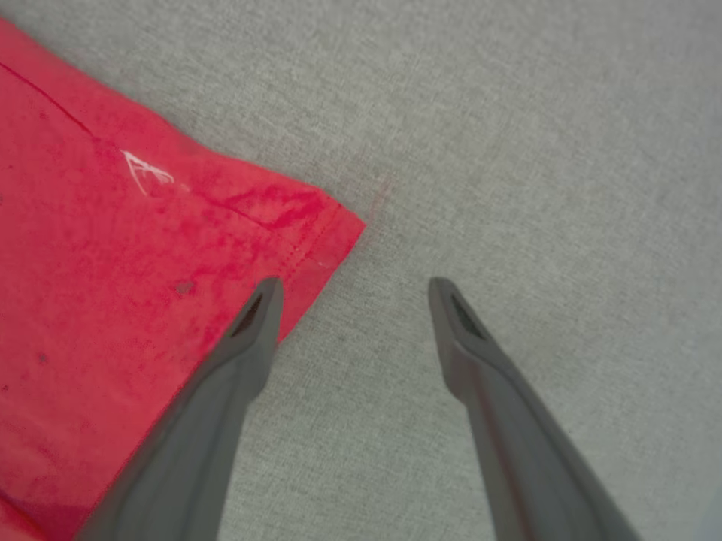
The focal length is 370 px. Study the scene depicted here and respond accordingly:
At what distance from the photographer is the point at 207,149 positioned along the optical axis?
13.5 centimetres

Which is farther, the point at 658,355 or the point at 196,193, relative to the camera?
the point at 658,355

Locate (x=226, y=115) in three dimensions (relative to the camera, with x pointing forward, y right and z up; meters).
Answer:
(0.138, -0.052, 0.060)

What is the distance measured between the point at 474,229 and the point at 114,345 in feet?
0.51

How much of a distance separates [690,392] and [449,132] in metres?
0.20

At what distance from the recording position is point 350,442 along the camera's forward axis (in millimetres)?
162

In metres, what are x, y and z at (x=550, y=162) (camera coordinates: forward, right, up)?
(0.167, 0.085, 0.049)

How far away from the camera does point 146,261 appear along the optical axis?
136mm

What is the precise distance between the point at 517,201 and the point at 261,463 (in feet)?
0.53

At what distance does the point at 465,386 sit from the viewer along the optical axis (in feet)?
0.27

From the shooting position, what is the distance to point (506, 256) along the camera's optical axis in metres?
0.17

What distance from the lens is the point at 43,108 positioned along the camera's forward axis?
125mm

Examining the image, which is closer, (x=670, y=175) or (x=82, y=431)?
(x=82, y=431)

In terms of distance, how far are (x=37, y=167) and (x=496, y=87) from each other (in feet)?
0.60

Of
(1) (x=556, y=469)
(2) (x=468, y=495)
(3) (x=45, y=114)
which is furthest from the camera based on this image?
(2) (x=468, y=495)

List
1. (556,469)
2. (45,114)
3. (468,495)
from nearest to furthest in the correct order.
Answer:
(556,469), (45,114), (468,495)

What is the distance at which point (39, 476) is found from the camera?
0.14 m

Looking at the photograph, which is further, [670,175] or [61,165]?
[670,175]

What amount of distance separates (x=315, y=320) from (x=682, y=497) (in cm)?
24.0

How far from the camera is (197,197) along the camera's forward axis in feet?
0.44

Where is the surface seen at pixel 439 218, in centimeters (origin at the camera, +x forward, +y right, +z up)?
(15.8, 3.3, 2.2)

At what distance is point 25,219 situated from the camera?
12.8cm

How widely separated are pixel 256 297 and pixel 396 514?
0.14 meters
